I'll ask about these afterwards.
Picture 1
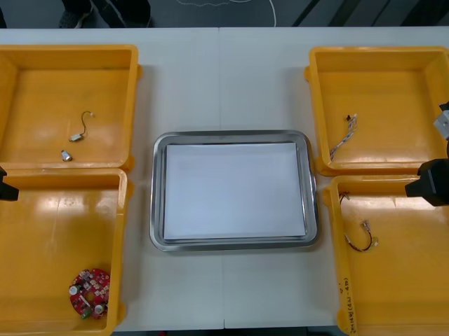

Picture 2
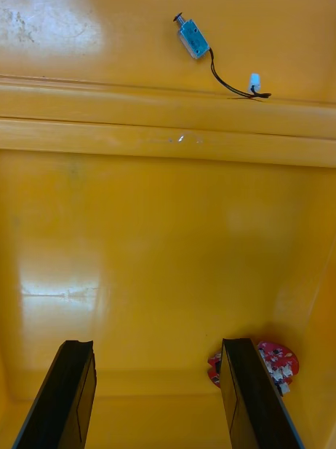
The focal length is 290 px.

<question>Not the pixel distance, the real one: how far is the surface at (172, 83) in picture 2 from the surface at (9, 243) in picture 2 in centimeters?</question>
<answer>~17.7 cm</answer>
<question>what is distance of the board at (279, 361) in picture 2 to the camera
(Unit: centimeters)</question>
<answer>~29.1 cm</answer>
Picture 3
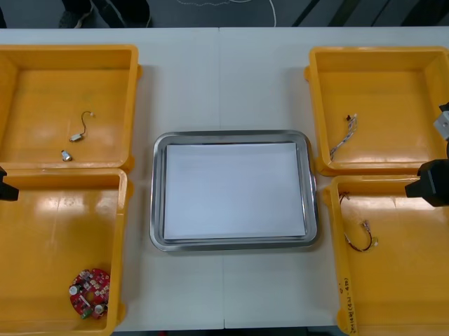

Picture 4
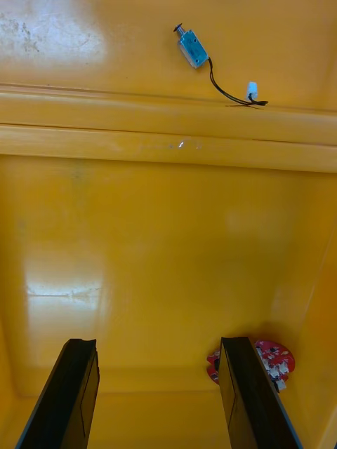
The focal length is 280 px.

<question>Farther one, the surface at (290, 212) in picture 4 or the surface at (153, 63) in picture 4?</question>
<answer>the surface at (290, 212) in picture 4</answer>
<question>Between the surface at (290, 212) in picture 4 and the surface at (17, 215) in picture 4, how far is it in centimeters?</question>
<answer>~22.8 cm</answer>
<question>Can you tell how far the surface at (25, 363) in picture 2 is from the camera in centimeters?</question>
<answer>~28.2 cm</answer>
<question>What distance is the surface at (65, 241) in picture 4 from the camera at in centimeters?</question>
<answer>~23.3 cm</answer>
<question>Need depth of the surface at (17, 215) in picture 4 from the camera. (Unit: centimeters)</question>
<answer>~22.1 cm</answer>
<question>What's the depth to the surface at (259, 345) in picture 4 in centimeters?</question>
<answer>~27.7 cm</answer>
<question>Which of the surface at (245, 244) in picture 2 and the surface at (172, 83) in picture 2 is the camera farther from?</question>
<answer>the surface at (245, 244) in picture 2</answer>
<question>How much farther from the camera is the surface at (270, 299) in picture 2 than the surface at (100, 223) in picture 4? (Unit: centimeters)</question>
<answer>4.7 cm</answer>
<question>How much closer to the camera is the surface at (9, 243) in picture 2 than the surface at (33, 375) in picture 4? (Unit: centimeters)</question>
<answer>5.8 cm</answer>
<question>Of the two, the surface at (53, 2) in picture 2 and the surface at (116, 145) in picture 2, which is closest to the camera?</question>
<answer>the surface at (116, 145) in picture 2</answer>
